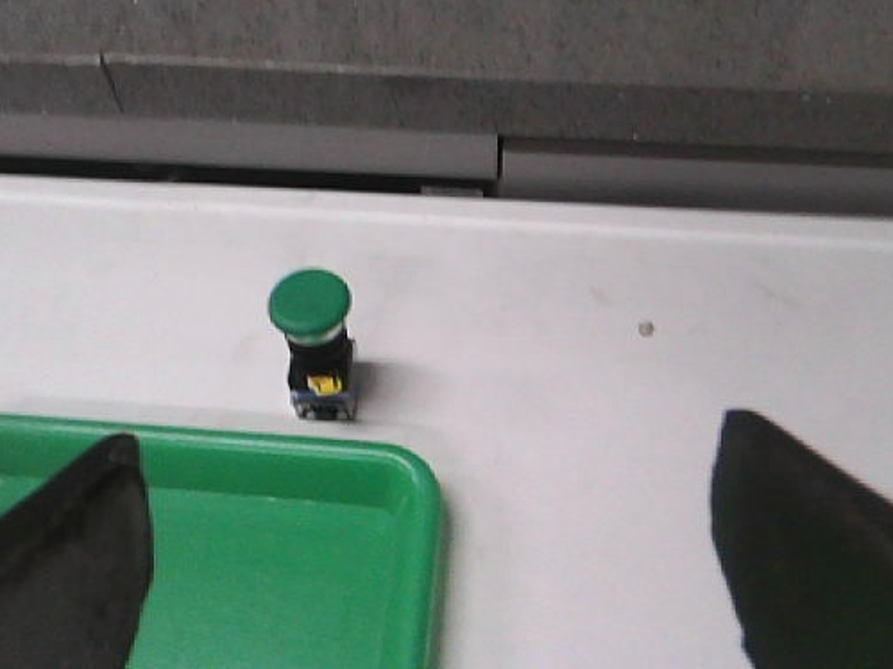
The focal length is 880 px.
Operator: hmm, the green button located at (314, 331)... left of my hand or right? Tell me briefly.
Robot: Left!
Operator: Given the gripper's current pointing direction, how far ahead of the fingertips is the green button located at (314, 331)? Answer in a sentence.
Robot: That'd be 25.6 centimeters.
